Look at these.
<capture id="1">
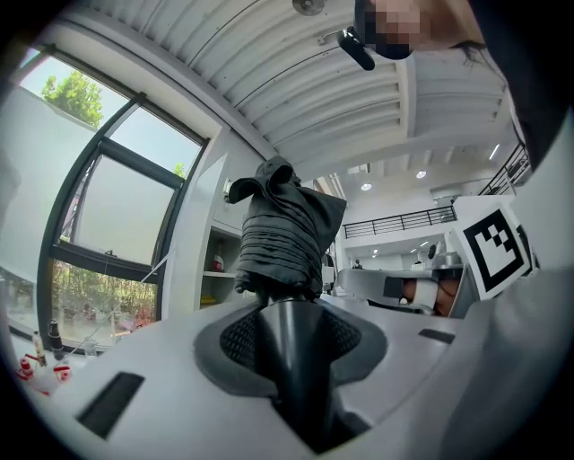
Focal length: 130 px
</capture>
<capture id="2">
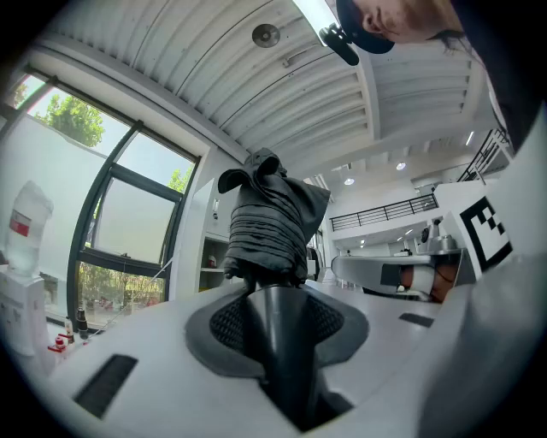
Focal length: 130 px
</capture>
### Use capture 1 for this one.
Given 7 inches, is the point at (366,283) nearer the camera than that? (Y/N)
Y

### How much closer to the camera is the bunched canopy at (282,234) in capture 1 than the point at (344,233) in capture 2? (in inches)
241.7 inches

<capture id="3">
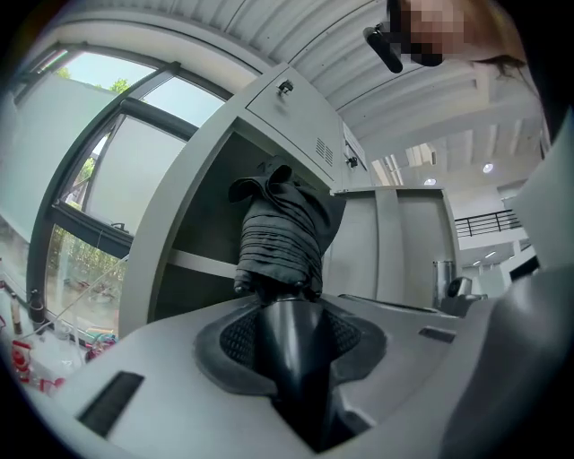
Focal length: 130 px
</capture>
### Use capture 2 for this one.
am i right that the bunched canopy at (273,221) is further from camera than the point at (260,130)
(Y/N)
N

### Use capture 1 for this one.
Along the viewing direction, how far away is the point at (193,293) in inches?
18.2 inches

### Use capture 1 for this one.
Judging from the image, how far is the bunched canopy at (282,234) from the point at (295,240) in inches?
0.4 inches

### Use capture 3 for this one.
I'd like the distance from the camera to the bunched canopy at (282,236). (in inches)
3.7 inches

